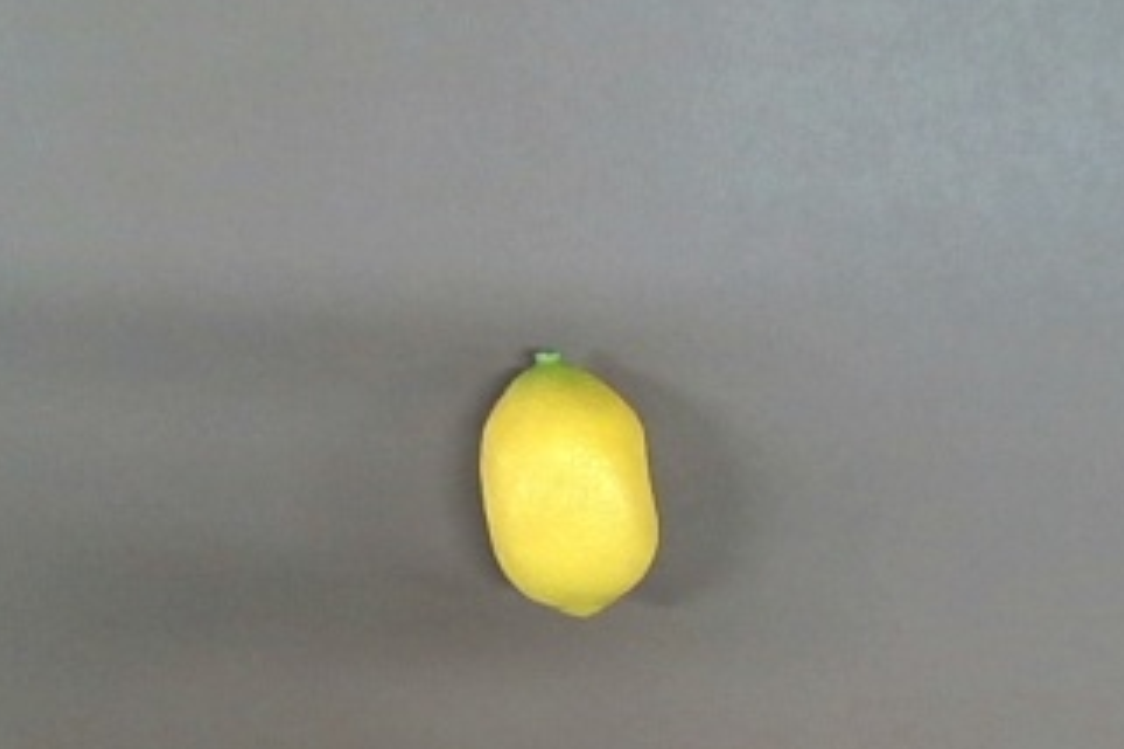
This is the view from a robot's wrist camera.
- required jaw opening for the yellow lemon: 0.060m.
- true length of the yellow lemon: 0.096m.
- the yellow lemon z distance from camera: 0.456m.
